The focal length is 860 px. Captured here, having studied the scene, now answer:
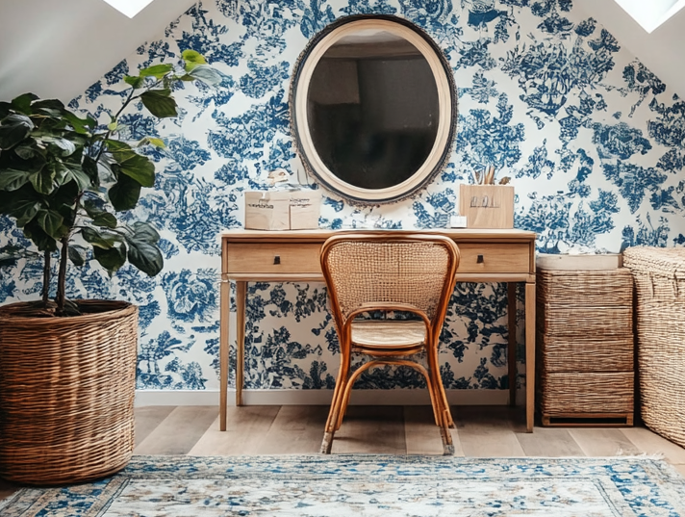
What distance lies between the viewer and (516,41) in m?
3.87

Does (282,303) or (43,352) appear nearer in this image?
(43,352)

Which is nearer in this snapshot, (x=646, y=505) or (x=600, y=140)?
(x=646, y=505)

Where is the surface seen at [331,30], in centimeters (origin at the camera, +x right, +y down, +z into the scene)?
(-5, -105, 388)

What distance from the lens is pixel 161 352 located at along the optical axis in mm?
4022

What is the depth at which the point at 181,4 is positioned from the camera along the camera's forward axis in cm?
377

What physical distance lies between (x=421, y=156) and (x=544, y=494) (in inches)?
66.2

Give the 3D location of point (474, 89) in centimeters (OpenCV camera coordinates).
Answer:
(61, -78, 390)

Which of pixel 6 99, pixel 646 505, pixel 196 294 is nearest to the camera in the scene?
pixel 646 505

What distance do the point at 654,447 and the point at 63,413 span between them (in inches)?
85.1

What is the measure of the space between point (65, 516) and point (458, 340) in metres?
1.93

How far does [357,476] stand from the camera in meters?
3.01

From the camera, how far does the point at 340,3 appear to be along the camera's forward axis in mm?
3893

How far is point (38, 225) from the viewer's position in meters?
2.89

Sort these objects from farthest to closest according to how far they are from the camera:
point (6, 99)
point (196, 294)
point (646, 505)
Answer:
point (196, 294) → point (6, 99) → point (646, 505)

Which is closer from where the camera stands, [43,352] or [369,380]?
[43,352]

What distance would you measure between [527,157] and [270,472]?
6.01ft

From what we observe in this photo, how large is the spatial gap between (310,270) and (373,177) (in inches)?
26.6

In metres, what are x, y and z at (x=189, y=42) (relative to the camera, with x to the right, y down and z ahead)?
(-0.70, -0.99, 3.89)

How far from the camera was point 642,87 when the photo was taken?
384 centimetres

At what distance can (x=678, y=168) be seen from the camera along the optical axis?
3865 millimetres

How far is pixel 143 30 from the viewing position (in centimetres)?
373

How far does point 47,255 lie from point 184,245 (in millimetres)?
987
